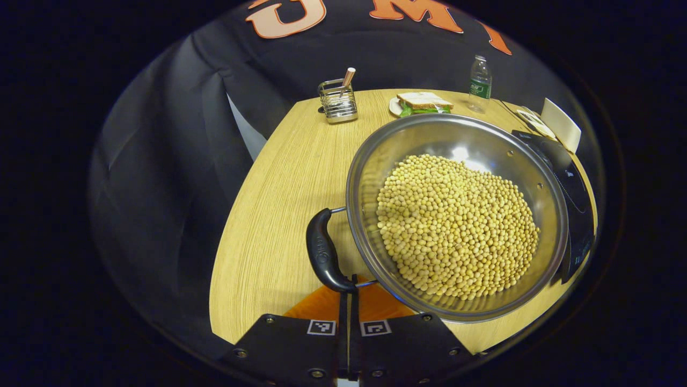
the worktop near (268, 215) depth (from camera):
21 cm
the pot handle near (323, 252) depth from viewpoint:
11 cm
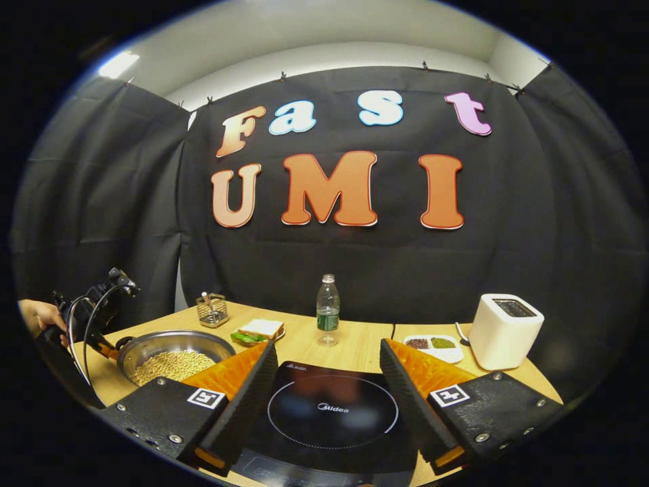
the pot near (173, 348) depth (from camera):
39 cm
the spot at (333, 312) depth from viewpoint:
50 cm
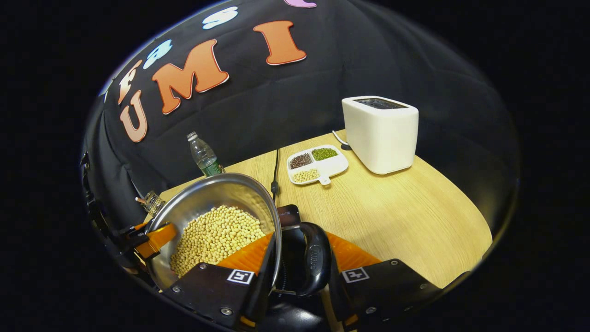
the spot at (206, 191) depth (from camera):
23 cm
the spot at (355, 255) depth from viewpoint:
9 cm
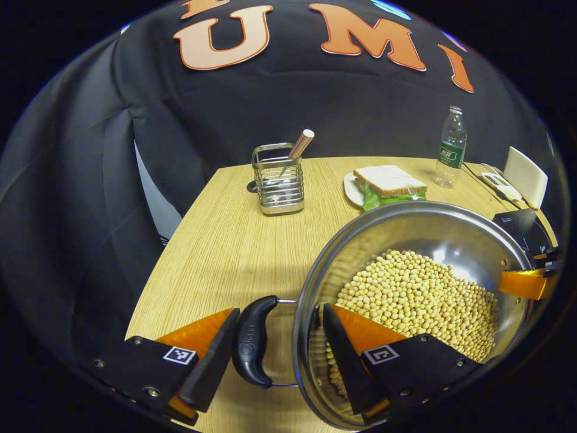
the spot at (396, 168) depth (from camera):
33 cm
the soybeans near (422, 300) depth from viewpoint:
13 cm
